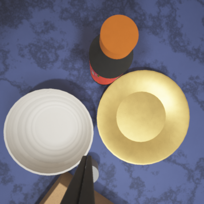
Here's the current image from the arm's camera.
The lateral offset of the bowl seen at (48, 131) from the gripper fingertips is 8 centimeters left.
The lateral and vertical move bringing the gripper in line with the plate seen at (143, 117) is 10 centimeters right and 1 centimeter up.
